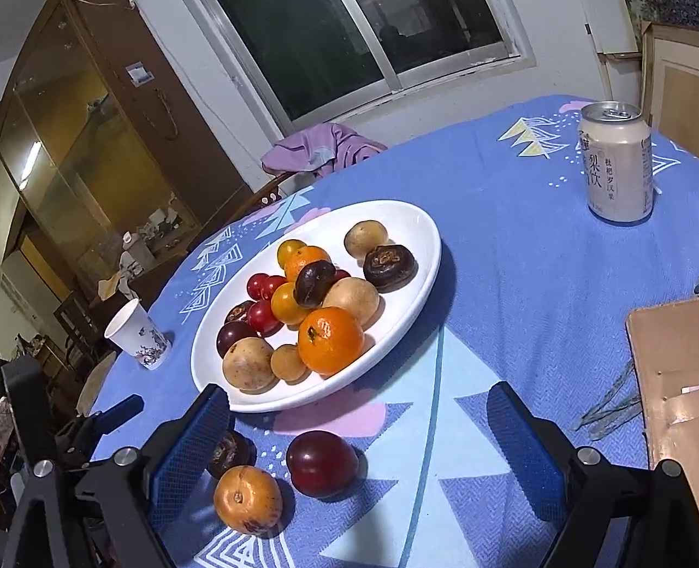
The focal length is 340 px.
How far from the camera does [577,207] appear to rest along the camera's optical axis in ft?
0.82

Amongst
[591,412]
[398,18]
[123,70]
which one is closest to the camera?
[591,412]

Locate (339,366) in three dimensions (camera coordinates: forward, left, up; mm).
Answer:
(211, 6, -53)

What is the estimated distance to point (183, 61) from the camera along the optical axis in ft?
3.75

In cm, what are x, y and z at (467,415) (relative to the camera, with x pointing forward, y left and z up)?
(17.2, -6.7, -7.5)

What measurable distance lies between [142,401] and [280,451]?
163mm

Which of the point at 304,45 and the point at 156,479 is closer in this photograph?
the point at 156,479

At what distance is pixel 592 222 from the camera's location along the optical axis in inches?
8.97

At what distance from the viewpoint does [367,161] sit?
559 millimetres

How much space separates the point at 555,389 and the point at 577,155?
11.41 inches

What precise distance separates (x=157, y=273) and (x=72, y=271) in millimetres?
1059

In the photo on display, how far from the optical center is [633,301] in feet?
0.52

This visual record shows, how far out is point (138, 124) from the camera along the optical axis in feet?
3.19

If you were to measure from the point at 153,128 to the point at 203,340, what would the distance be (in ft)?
3.78

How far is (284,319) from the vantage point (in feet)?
0.95

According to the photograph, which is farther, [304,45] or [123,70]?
[304,45]

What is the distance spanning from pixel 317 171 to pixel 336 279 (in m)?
0.95

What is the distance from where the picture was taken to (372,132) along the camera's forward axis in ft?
4.29

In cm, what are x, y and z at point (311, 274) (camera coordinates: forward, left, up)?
(25.3, 2.9, 0.7)

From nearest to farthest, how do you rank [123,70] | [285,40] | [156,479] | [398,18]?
[156,479] < [123,70] < [398,18] < [285,40]

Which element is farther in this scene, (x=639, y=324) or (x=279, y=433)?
(x=279, y=433)

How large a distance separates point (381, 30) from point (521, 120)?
1047 millimetres

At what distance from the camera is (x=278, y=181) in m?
1.22
